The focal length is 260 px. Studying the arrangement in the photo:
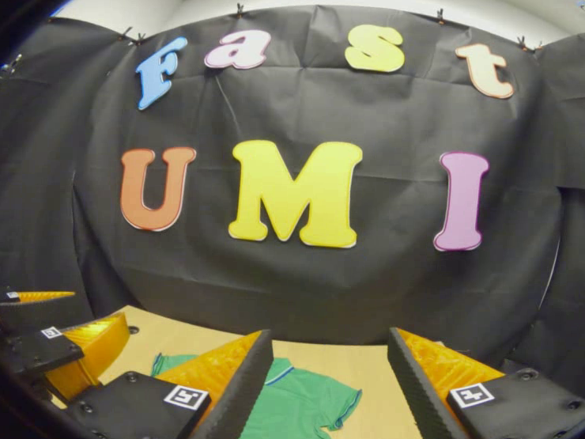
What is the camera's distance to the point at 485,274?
59.6 centimetres

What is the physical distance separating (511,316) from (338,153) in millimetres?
860

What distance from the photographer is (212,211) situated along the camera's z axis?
0.718m

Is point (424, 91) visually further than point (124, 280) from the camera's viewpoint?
No

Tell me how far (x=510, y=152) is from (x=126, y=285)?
1.419m

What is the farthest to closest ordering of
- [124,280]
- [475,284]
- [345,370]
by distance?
[124,280] > [475,284] > [345,370]

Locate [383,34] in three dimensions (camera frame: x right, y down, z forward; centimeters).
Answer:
(29.3, -76.7, 63.9)

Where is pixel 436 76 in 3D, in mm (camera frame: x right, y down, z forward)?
(453, -547, 613)

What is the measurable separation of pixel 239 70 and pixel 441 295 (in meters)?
1.035

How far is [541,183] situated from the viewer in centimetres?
52.2

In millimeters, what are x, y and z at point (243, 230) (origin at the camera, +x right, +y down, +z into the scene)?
(-137, 35, 707)

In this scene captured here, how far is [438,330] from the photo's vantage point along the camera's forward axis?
2.118ft

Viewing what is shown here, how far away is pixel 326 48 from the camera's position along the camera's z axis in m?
0.667

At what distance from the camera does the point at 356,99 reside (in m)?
0.662

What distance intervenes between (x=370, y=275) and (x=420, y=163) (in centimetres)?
38.2

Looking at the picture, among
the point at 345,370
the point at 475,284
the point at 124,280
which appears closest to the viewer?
the point at 345,370

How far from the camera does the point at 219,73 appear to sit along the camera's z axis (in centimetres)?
70.3

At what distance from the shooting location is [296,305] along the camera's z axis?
27.55 inches

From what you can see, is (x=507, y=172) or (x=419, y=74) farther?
(x=419, y=74)

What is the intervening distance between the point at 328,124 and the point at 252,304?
24.85 inches

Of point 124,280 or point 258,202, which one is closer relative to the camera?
point 258,202

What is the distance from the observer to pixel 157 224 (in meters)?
0.738

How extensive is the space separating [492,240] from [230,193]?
31.21 inches
